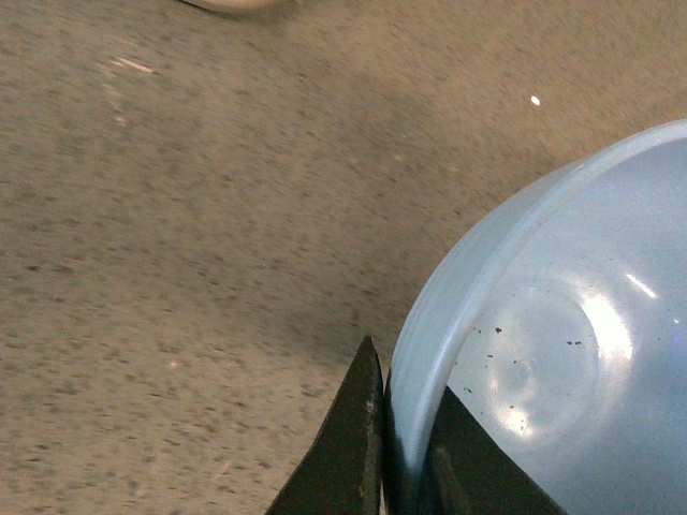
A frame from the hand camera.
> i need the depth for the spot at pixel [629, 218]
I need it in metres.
Approximately 0.123 m.
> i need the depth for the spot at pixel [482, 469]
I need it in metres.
Approximately 0.063 m.
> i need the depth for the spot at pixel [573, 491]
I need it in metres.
Approximately 0.137 m.
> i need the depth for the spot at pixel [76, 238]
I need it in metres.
Approximately 0.172 m.
